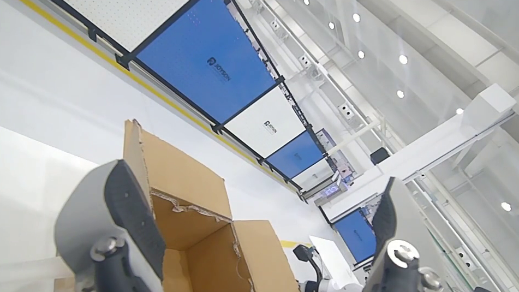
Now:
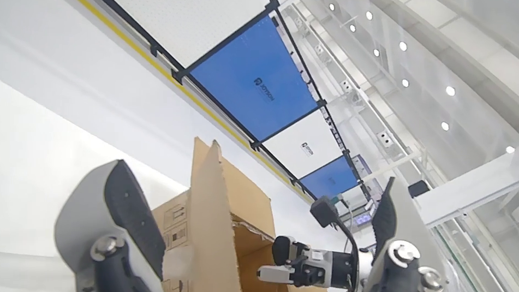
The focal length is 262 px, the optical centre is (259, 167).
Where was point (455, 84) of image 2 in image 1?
[407, 53]
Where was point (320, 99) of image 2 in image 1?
[278, 76]
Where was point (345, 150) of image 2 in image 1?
[307, 125]
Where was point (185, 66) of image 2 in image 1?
[130, 50]
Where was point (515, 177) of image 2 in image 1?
[465, 136]
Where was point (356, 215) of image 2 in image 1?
[324, 187]
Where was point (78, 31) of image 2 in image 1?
[2, 20]
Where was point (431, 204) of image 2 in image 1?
[392, 169]
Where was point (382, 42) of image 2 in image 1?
[336, 14]
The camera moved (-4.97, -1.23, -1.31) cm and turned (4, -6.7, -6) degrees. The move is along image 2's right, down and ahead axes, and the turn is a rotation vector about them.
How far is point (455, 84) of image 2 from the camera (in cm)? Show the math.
Match in image 1: (407, 53)
Lens distortion: too large to triangulate
Estimated depth ≈ 730.5 cm
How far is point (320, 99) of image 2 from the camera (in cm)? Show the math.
Match in image 1: (278, 76)
Lens distortion: small
With the camera's turn undone = (278, 76) rotated by (-4, 6.7, 6) degrees = (317, 99)
Disparity in x = 317 - 320 = -3 px, too small to triangulate
Estimated depth ≈ 324.6 cm
